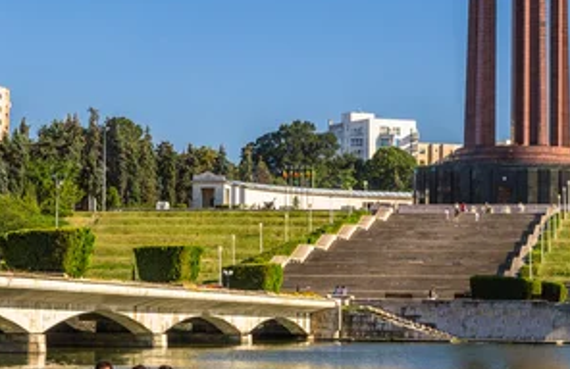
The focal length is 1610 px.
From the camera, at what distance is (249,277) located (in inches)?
2884

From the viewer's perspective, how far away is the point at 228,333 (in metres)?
68.7

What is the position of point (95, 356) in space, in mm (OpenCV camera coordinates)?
(-6559, 5963, 55591)

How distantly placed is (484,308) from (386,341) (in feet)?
16.7

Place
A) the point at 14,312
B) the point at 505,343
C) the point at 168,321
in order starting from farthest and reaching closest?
the point at 505,343, the point at 168,321, the point at 14,312

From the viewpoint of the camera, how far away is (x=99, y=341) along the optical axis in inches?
2503

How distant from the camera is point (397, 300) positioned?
248ft

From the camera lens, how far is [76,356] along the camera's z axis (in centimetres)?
5469

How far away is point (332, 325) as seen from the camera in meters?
73.7

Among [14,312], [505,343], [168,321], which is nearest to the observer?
[14,312]

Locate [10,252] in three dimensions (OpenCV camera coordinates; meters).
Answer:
(-10.11, 2.52, 59.10)

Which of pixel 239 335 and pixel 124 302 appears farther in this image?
pixel 239 335

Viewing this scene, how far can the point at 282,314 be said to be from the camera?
7082cm

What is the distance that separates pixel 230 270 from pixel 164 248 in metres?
4.98

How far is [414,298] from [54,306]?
26759 mm

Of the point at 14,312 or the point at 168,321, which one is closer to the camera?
the point at 14,312

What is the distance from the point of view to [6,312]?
169 ft

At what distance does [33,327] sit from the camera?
174 feet

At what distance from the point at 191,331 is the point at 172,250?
458cm

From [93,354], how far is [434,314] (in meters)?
22.5

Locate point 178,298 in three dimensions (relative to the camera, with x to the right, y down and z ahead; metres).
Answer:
(-3.89, 4.17, 58.63)

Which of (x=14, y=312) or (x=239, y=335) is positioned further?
(x=239, y=335)

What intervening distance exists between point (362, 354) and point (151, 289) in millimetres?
8500
